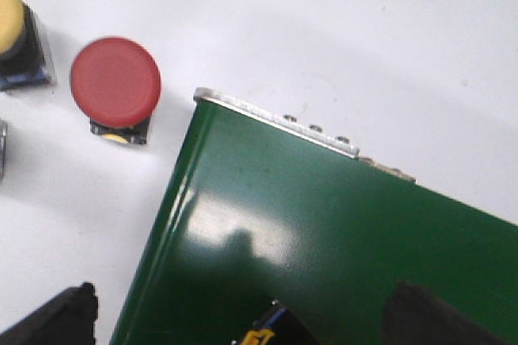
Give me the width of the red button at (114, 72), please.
3.8 centimeters

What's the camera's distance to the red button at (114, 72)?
21.4 centimeters

